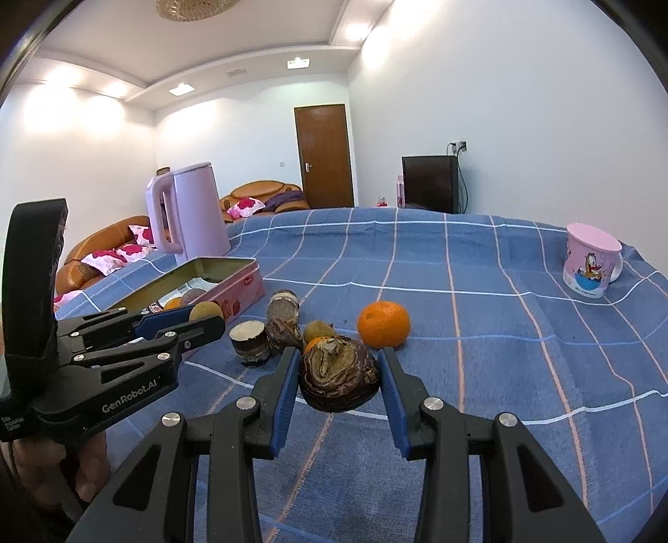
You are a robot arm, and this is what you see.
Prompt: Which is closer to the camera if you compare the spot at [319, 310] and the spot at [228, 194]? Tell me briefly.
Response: The spot at [319, 310] is closer.

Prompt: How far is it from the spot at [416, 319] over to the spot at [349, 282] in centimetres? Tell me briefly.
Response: About 11.7 cm.

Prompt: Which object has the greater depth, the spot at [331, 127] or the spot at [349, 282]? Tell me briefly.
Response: The spot at [331, 127] is the farther one.

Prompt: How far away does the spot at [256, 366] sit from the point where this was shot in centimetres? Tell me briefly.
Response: That's 21.3 cm.

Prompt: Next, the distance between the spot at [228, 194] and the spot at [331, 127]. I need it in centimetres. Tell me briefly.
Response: It comes to 212.4 cm.

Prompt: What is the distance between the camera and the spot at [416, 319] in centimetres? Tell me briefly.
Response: It's roughly 25.3 cm from the lens.

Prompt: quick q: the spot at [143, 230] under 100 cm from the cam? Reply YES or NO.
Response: NO

